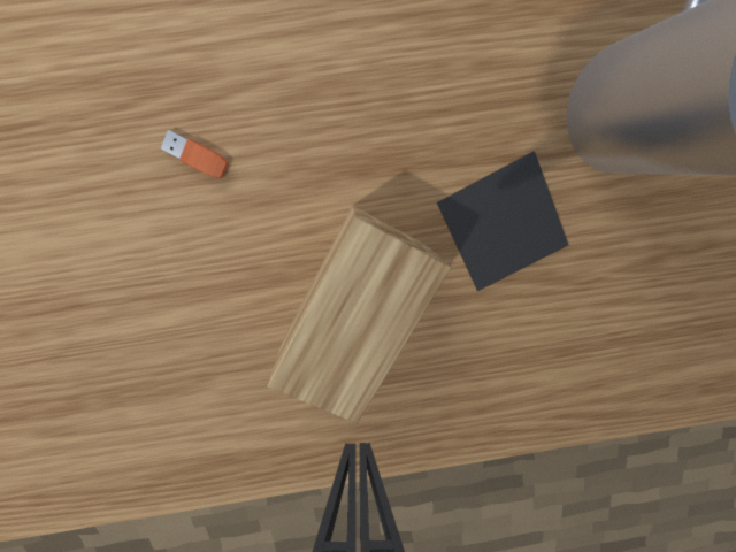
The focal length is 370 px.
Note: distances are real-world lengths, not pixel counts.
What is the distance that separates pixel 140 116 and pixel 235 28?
7.5 centimetres

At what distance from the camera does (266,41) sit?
0.21 meters

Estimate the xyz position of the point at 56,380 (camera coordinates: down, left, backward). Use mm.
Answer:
(72, 216, -260)

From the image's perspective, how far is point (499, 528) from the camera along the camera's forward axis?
3.926 feet

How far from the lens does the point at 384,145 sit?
233 millimetres

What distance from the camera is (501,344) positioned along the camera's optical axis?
10.90 inches

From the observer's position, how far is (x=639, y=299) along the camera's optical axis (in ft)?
0.90

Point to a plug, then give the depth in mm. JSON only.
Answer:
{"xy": [194, 154], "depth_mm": 220}

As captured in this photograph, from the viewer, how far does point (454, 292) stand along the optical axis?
10.36 inches

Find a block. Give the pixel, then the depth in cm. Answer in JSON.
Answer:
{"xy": [357, 316], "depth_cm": 19.8}

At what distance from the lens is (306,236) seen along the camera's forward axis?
0.24m

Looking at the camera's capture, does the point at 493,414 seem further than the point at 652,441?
No

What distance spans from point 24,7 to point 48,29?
0.01 m

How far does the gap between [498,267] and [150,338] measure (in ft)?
0.80

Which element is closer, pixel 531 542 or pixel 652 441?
pixel 652 441

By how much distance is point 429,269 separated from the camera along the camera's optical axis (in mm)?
193

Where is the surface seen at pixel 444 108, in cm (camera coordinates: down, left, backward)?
(-10.2, -4.7, -22.9)

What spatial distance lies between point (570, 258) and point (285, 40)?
0.23m

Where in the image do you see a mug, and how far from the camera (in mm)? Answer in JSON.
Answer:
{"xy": [661, 98], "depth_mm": 166}

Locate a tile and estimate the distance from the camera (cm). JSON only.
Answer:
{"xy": [504, 221], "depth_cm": 24.9}

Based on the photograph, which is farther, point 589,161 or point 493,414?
point 493,414
